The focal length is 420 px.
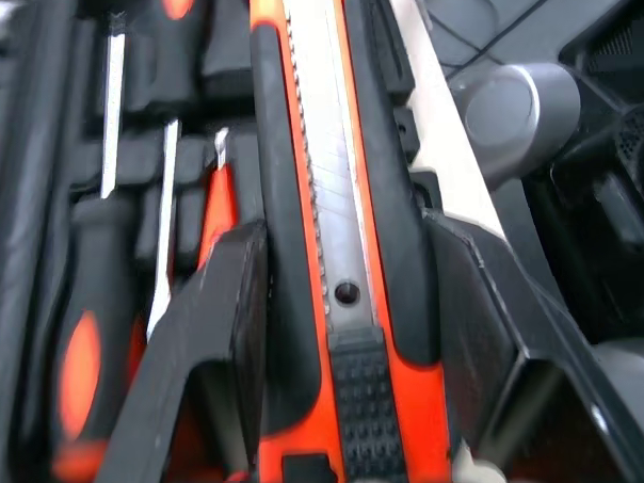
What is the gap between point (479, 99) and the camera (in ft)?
1.28

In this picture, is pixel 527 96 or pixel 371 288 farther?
pixel 527 96

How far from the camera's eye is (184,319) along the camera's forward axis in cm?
6.3

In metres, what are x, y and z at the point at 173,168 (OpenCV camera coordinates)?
(-0.046, -0.022, 0.129)

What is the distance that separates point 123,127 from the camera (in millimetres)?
138

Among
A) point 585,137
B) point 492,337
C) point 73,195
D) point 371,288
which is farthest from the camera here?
point 585,137

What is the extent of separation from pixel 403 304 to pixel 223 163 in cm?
7.2

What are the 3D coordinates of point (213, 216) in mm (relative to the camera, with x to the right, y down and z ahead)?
(-32, -7, 123)

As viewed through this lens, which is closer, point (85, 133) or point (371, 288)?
point (371, 288)

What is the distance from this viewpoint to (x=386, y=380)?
82 millimetres

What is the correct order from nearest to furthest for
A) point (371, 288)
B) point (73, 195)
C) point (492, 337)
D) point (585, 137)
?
point (492, 337), point (371, 288), point (73, 195), point (585, 137)

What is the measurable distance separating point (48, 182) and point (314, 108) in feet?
0.28

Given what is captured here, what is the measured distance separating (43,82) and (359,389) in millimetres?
146

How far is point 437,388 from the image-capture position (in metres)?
0.08

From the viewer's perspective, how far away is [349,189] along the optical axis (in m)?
0.10

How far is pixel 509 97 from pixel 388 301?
343mm

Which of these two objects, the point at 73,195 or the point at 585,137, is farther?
the point at 585,137

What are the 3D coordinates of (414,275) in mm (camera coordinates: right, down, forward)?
(20, 7, 89)

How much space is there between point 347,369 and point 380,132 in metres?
0.06

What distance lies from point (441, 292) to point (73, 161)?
11.9cm

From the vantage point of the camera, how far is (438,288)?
0.283ft

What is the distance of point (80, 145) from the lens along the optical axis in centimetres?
13.5

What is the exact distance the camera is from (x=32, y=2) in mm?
160
